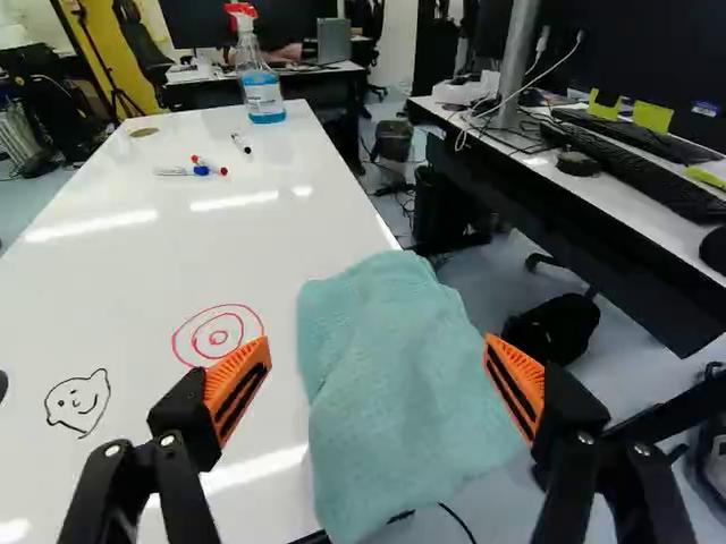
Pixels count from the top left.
### what depth is point (584, 291) at
Around 1.390 metres.

### Is point (529, 139) less than 2 metres away from where the picture was taken?
Yep.

### what depth is point (538, 298) at
Around 1.370 metres.

### I'm trying to tell which is farther from the camera, point (305, 203) or point (508, 154).
Point (508, 154).

### Which object lies further away from the lens, point (550, 240) or point (335, 200)?
Point (550, 240).

### what's the real distance point (550, 240) to point (538, 298)
Around 0.854 metres.

